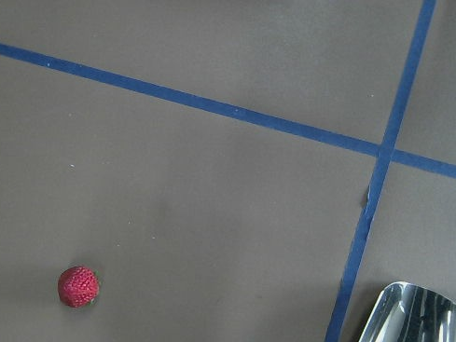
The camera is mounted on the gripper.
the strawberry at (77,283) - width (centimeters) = 3
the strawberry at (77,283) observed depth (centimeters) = 33
